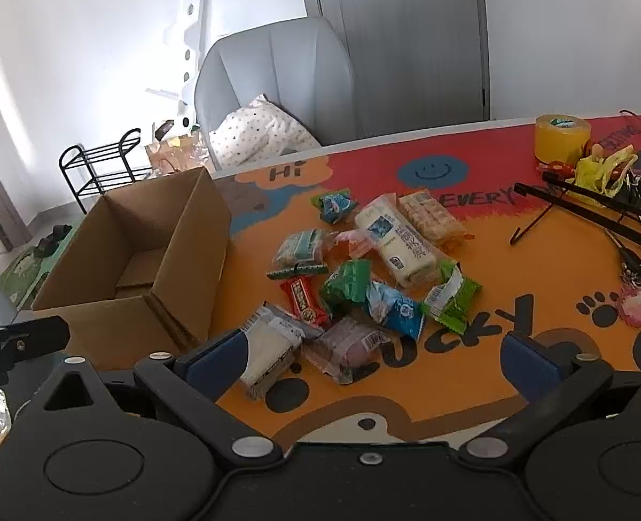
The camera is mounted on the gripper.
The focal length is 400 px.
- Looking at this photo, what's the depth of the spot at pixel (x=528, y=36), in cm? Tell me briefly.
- In this image, the depth of the spot at pixel (x=528, y=36) is roughly 119.6 cm.
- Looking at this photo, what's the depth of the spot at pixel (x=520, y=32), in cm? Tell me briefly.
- In this image, the depth of the spot at pixel (x=520, y=32) is roughly 125.9 cm.
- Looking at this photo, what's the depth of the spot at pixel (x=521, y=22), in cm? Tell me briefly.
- In this image, the depth of the spot at pixel (x=521, y=22) is roughly 121.9 cm.
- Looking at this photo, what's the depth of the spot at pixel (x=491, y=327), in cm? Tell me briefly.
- In this image, the depth of the spot at pixel (x=491, y=327) is roughly 30.7 cm.
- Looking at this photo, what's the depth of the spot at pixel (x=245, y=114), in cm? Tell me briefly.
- In this image, the depth of the spot at pixel (x=245, y=114) is roughly 102.8 cm.
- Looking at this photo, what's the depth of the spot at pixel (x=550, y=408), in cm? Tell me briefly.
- In this image, the depth of the spot at pixel (x=550, y=408) is roughly 6.2 cm.
